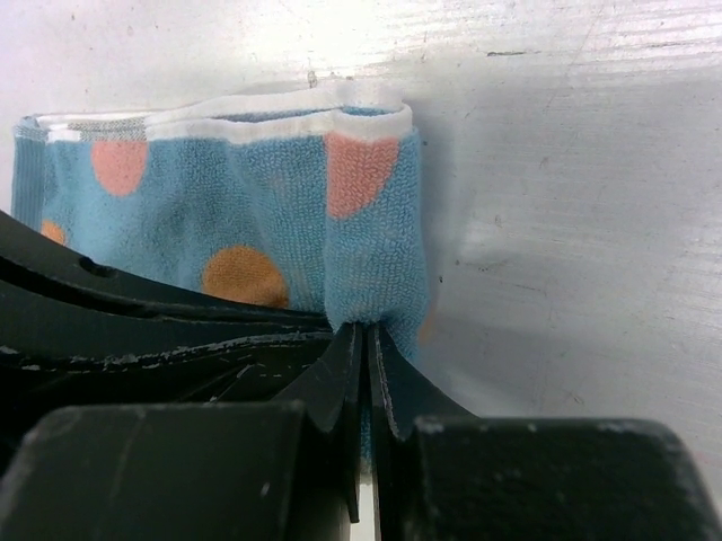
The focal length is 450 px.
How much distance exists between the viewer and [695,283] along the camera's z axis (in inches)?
4.21

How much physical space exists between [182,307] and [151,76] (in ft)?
0.390

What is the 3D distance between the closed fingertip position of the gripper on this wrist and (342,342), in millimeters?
31

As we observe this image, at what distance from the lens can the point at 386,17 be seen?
0.416 ft

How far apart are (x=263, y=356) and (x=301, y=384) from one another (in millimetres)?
47

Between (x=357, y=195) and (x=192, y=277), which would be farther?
(x=192, y=277)

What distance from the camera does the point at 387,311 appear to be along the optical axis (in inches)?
5.25

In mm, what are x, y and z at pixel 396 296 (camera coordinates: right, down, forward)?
(8, 6, 132)

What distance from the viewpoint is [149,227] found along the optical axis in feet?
0.619

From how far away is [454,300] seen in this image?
0.470 feet

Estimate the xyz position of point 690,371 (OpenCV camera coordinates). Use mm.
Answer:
(83, 24, 113)

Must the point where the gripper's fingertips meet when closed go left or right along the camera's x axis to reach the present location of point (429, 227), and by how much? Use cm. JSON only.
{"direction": "right", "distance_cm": 2.0}

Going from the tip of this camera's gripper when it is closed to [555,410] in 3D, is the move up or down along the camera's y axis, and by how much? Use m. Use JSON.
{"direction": "down", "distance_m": 0.023}

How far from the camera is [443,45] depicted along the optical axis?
121mm

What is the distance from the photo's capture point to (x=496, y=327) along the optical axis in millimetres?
138

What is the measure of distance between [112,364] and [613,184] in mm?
126

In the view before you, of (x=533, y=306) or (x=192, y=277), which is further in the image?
(x=192, y=277)

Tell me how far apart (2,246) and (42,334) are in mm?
24

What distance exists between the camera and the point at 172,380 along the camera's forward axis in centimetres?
11.6

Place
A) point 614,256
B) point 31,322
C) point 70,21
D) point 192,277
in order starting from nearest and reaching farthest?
point 31,322 → point 614,256 → point 192,277 → point 70,21

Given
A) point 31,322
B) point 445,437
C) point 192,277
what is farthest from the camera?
point 192,277

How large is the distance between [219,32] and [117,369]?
0.411ft

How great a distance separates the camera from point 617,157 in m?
0.108

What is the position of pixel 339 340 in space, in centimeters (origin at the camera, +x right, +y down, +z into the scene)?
(-0.8, 1.7, 12.1)

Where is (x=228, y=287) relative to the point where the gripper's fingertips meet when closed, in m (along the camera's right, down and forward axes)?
(-0.054, -0.014, 0.025)

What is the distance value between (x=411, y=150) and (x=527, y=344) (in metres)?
0.067

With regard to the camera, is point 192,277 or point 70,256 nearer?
point 70,256
